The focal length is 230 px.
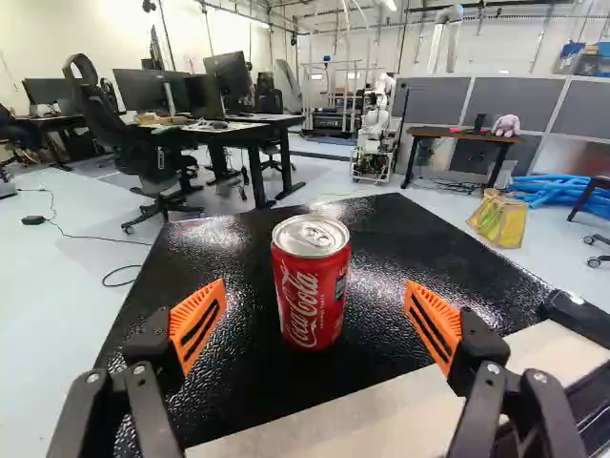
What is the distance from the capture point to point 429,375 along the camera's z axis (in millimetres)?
179

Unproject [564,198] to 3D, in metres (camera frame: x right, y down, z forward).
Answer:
(2.677, -0.414, 2.372)

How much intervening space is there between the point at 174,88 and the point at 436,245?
2635mm

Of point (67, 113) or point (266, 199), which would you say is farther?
point (67, 113)

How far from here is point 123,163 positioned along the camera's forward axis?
1644 mm

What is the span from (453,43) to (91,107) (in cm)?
331.3

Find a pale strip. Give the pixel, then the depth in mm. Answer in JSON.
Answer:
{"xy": [381, 419], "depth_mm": 155}

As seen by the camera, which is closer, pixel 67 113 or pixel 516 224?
pixel 516 224

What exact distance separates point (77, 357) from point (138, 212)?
161.7cm

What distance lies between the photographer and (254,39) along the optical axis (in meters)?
5.964

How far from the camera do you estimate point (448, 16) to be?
2.125 m

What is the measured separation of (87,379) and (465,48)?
8.177 meters

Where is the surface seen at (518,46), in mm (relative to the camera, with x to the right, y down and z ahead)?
(4820, -4506, 5143)

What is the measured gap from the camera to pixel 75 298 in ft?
4.170

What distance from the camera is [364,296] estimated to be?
254 millimetres

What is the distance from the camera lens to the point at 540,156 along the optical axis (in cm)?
262.5

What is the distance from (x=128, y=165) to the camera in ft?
5.377

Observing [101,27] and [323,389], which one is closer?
[323,389]
